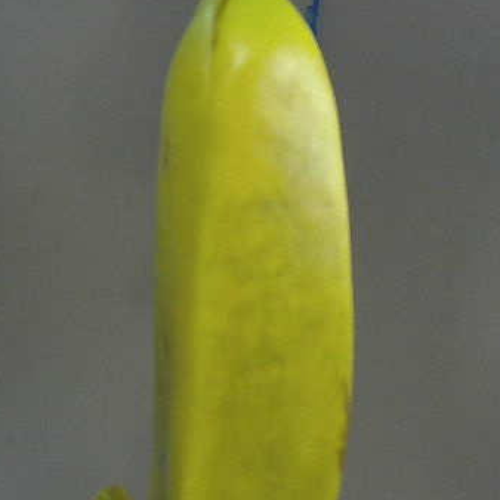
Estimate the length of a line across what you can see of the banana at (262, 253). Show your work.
Real span ≈ 3.4 cm
Edge pixels: (158, 251), (350, 255)
Span in pixels = √((350 - 158)² + (255 - 251)²) = 192 px
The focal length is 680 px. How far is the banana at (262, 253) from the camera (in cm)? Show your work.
Distance from the camera = focal length · real span / span in pixels = 680 · 3.4 / 192 = 12.0 cm
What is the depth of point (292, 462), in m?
0.116
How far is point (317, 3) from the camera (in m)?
0.402
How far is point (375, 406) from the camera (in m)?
0.369
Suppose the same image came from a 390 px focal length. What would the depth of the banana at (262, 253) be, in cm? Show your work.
Distance from the camera = focal length · real span / span in pixels = 390 · 3.4 / 192 = 6.9 cm
